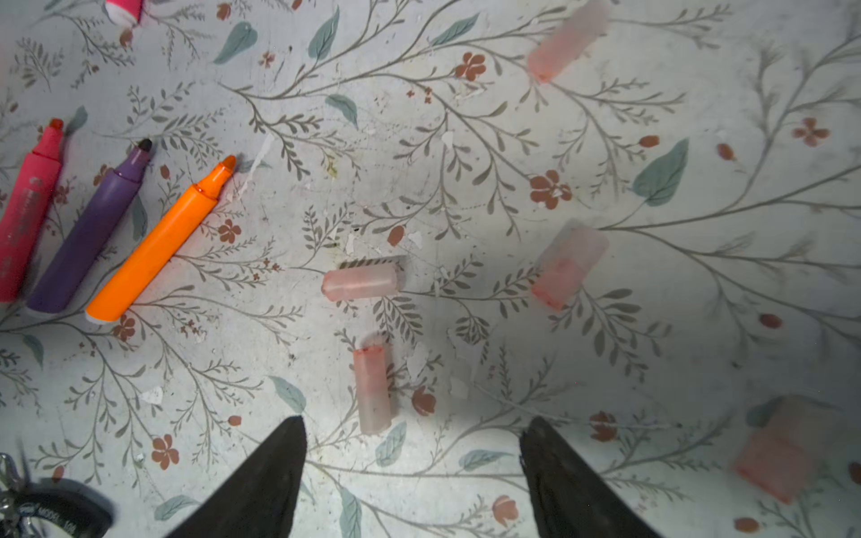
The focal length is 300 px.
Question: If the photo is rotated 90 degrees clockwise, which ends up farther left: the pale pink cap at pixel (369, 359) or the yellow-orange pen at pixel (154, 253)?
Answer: the pale pink cap

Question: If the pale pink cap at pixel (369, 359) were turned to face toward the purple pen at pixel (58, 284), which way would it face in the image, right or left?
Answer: left

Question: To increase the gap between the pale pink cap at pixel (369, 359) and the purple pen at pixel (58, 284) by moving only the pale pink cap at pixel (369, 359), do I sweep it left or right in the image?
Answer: right

